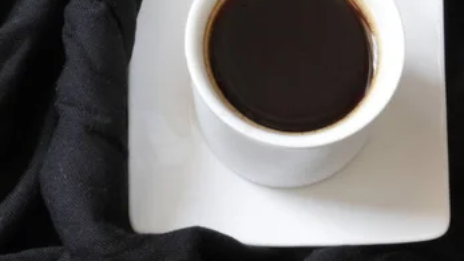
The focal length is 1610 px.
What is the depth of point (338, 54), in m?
0.573
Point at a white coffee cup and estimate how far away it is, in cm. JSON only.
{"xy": [293, 146], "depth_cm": 53.9}
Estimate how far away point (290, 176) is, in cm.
57.2
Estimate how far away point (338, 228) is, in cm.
58.2
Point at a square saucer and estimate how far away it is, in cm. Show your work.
Location: (321, 208)
Endpoints: (131, 98), (447, 143)
Size in pixels = sqrt((447 - 131)^2 + (143 - 98)^2) = 319 px
Physical size ≈ 11.7 cm
Distance = focal length * physical size / size in pixels = 1610 * 11.7 / 319 = 59.1 cm
